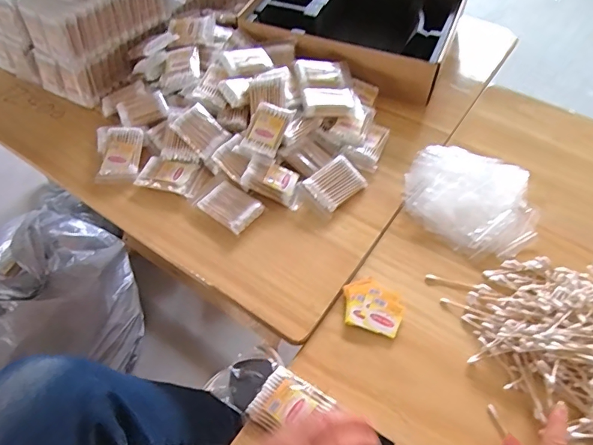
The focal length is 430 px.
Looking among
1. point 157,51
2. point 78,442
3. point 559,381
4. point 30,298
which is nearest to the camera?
point 78,442

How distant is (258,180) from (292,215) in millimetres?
68

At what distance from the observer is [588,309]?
49.3cm

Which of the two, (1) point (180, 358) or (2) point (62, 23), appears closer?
(2) point (62, 23)

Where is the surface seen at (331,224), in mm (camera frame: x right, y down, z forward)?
(48, 3, 595)

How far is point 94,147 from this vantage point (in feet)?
2.204

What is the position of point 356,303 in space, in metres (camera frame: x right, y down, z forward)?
(0.072, 0.097, 0.518)

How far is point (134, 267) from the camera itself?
1118 millimetres

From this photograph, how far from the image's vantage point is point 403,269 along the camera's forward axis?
1.828ft

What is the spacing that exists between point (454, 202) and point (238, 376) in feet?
1.192

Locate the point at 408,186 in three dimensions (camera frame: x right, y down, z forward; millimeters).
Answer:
(162, -53, 630)

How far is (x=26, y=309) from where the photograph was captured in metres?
0.798

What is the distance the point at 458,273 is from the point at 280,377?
0.260 m

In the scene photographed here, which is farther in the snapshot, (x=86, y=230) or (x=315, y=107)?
(x=86, y=230)

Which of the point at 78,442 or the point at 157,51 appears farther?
the point at 157,51

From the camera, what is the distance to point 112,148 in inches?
25.46

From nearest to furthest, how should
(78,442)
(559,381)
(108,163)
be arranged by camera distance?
(78,442) < (559,381) < (108,163)

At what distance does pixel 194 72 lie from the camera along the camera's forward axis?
0.705m

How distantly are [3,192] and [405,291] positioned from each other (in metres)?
1.262

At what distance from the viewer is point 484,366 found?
19.08 inches

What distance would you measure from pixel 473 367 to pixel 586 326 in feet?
0.424

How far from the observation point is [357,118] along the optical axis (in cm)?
66.0

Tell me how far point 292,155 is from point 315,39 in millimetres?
235
